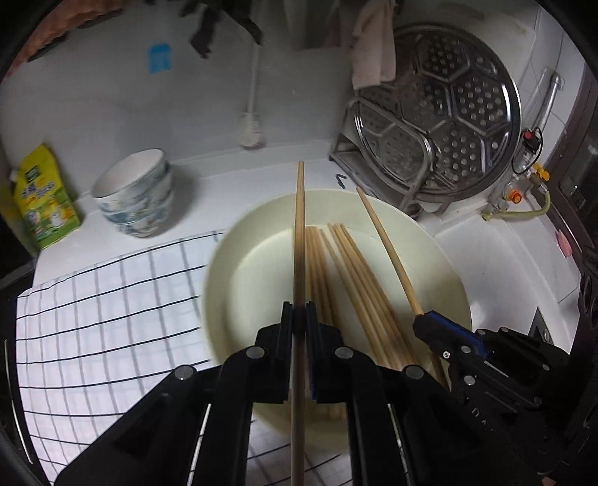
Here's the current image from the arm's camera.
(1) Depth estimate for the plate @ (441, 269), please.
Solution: 25.5 cm
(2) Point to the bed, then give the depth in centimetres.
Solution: Not in frame
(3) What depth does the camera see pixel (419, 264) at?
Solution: 28.6 cm
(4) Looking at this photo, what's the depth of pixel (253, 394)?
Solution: 6.6 cm
